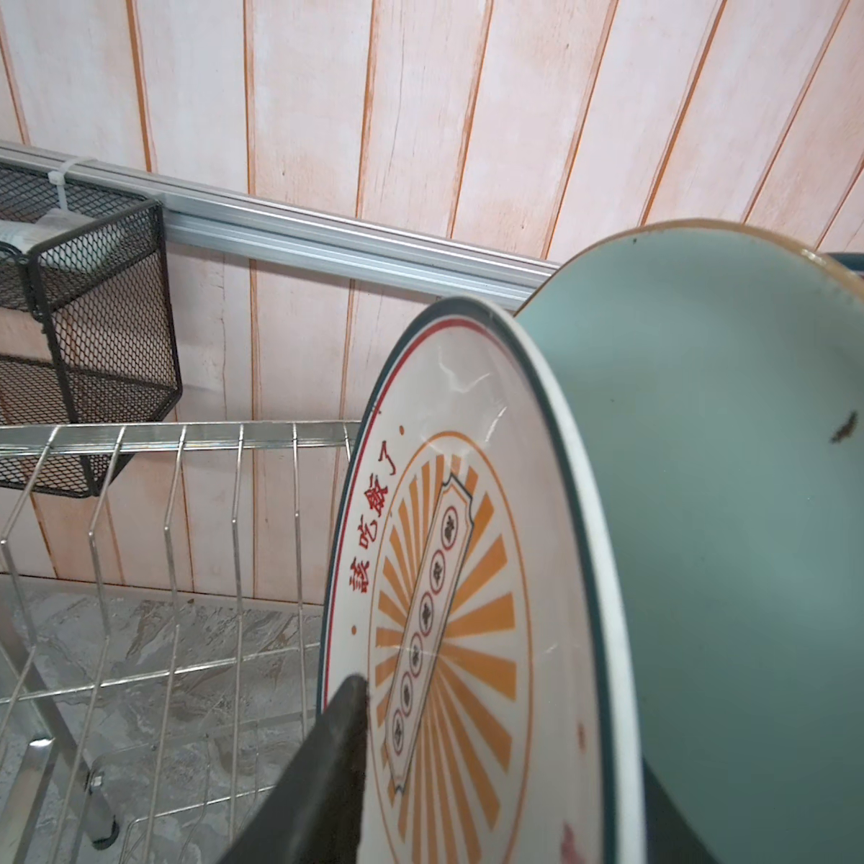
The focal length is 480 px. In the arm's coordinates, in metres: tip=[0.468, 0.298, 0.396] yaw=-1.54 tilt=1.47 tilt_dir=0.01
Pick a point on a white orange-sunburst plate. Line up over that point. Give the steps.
White orange-sunburst plate: at (471, 604)
Spot straight below the gripper: (430, 797)
Offset right in the picture ≈ 0.004 m
Offset up in the picture ≈ 0.025 m
Picture right, in the arm's axes = (cos(yaw), sin(yaw)) = (cos(-1.54), sin(-1.54)) = (0.031, -1.000)
Picture up, in the arm's axes = (-sin(yaw), cos(yaw)) = (1.000, 0.031)
Move = offset right × picture right + offset up × picture up = 0.004 × (0.031, -1.000) + 0.025 × (1.000, 0.031) = (0.025, -0.003) m
New position = tip + move = (0.468, 0.298) + (0.025, -0.003) = (0.493, 0.295) m
Distance to move = √(0.025² + (-0.003)²) = 0.025 m
Lined up already (within 0.02 m)? 0.025 ≥ 0.02, so no
